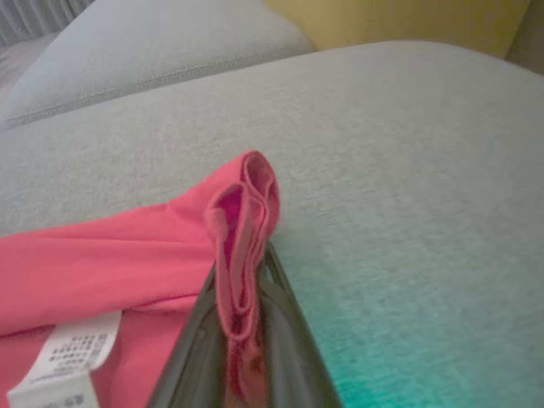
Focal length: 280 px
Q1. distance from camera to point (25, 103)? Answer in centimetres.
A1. about 39.6 centimetres

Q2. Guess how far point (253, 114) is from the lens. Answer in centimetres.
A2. about 20.4 centimetres

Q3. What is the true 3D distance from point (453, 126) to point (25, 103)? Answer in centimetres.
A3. about 54.1 centimetres

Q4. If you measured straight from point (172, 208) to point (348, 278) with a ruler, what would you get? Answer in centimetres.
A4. about 8.0 centimetres

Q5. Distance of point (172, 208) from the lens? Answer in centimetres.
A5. about 12.2 centimetres

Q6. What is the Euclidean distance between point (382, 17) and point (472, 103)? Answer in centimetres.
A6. about 28.8 centimetres

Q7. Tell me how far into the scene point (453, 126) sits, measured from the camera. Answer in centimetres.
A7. about 17.9 centimetres

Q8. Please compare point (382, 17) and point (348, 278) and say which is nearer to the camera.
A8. point (348, 278)

